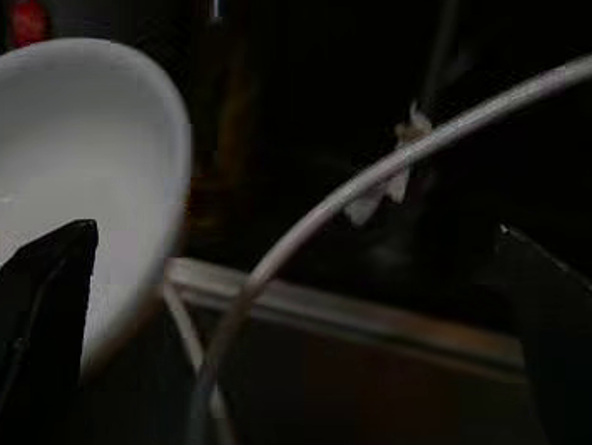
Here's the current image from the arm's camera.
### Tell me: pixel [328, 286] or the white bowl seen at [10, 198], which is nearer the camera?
the white bowl seen at [10, 198]

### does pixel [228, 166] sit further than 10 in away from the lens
yes

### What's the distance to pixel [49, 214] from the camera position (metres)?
0.25 m

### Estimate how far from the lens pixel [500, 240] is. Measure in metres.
0.12 m

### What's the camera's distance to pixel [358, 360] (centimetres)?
49 cm

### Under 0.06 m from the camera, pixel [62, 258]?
no

